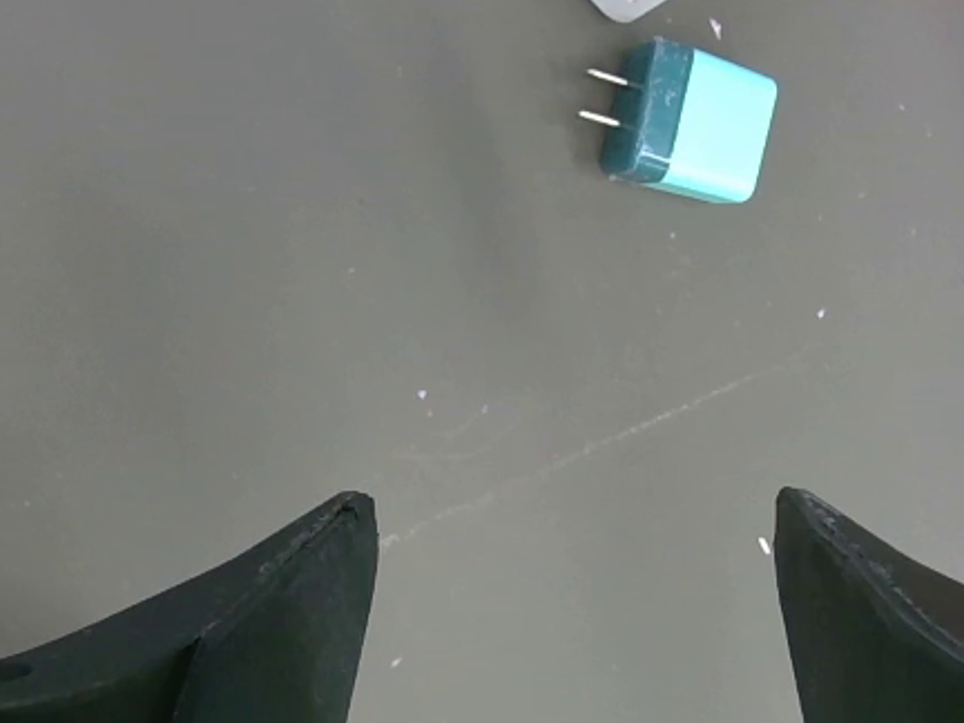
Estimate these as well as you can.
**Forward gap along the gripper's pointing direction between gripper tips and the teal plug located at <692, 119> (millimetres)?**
about 155 millimetres

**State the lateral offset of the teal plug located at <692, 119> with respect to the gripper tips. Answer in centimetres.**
right 3.6 centimetres

